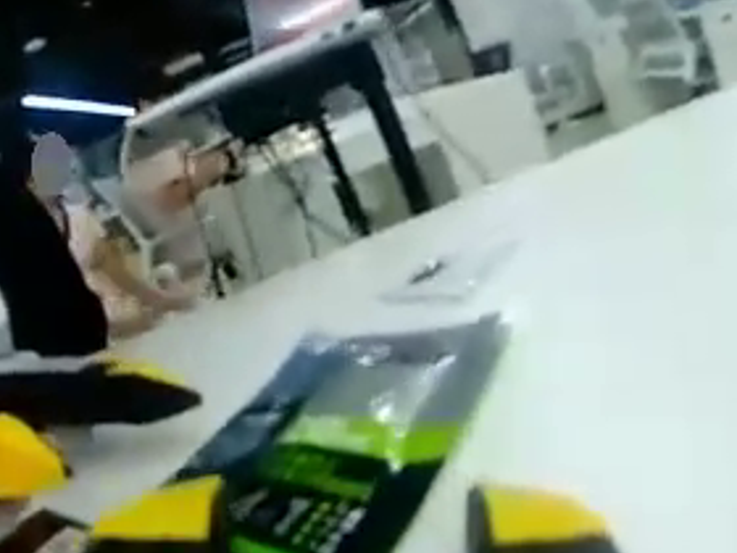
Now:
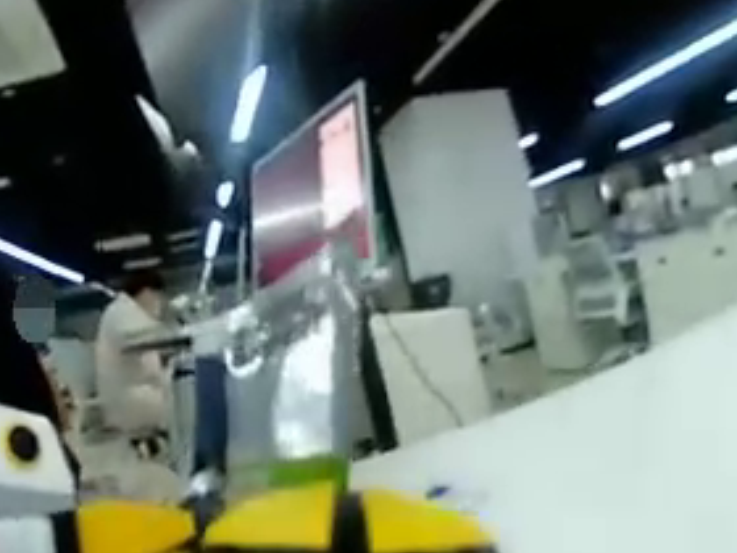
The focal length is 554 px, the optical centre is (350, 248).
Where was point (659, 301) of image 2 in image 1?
[727, 59]
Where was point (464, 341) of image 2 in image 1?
[519, 108]
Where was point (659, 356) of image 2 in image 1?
[722, 100]
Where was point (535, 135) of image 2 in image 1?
out of view
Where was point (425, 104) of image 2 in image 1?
out of view
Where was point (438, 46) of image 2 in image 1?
out of view
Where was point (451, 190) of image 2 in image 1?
out of view
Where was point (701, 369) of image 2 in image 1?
out of view
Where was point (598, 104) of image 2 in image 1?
out of view
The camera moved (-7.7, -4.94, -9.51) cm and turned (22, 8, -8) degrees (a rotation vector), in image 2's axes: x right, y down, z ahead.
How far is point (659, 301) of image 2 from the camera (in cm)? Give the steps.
Same point in image 1: (727, 59)
Lens distortion: too large to triangulate
Estimated depth ≈ 261.9 cm
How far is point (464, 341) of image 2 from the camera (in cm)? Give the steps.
Same point in image 1: (519, 108)
Lens distortion: too large to triangulate
Estimated depth ≈ 210.1 cm
